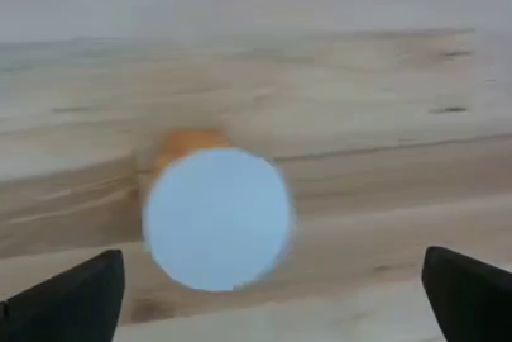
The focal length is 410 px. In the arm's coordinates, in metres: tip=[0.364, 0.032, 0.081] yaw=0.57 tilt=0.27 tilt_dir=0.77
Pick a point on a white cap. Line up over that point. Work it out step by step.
White cap: at (220, 207)
Spot straight below the gripper: (251, 238)
Offset right in the image ≈ -0.010 m
Offset up in the image ≈ 0.011 m
Image right, in the arm's axes = (cos(yaw), sin(yaw)) = (cos(0.57), sin(0.57)) = (0.842, 0.540)
Image up, in the arm's axes = (-sin(yaw), cos(yaw)) = (-0.540, 0.842)
Move = offset right * image right + offset up * image up = -0.010 * (0.842, 0.540) + 0.011 * (-0.540, 0.842) = (-0.014, 0.004) m
Goal = tip + move = (0.364, 0.032) + (-0.014, 0.004) = (0.350, 0.036) m
Distance to move = sqrt((-0.014)^2 + 0.004^2) = 0.015 m
Already lined up (within 0.02 m)? 0.015 < 0.02, so yes
